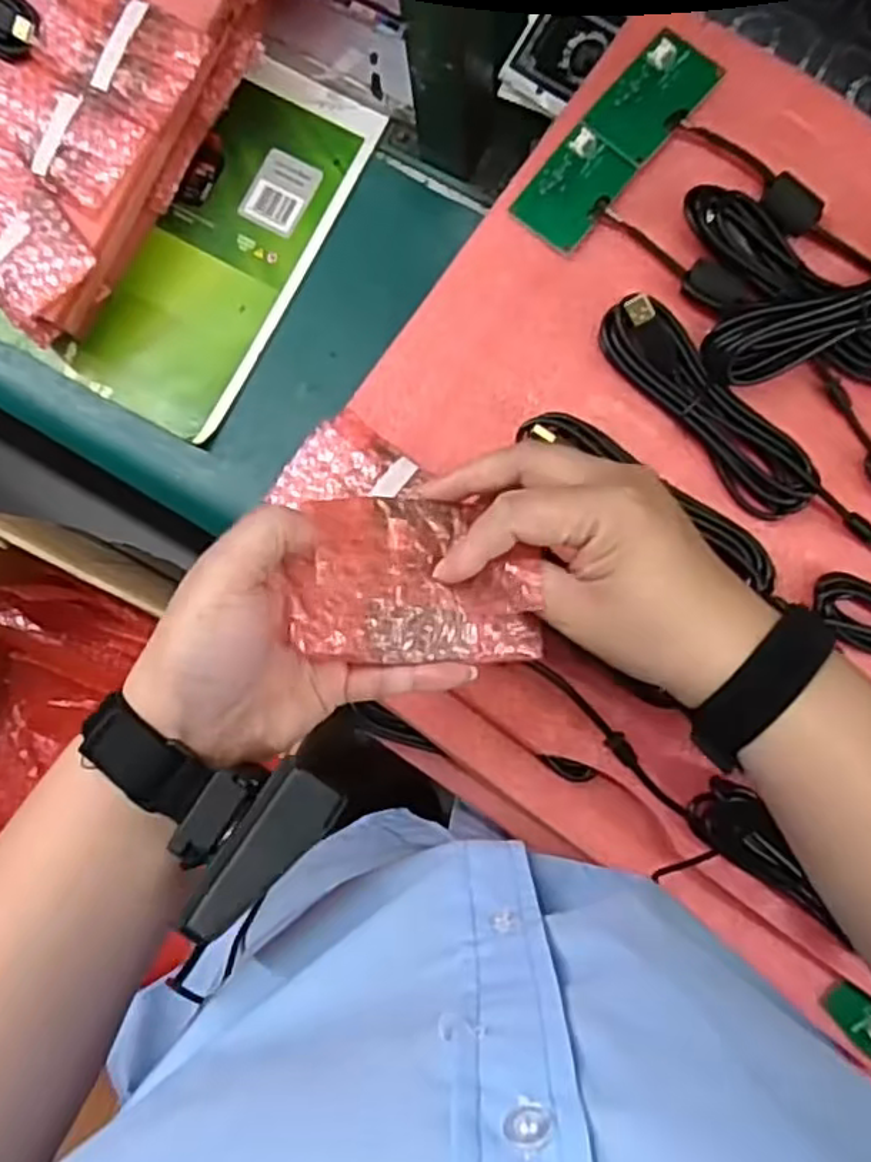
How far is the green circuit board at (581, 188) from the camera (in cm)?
47.5
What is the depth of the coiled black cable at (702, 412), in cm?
45.4
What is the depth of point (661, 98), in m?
0.465
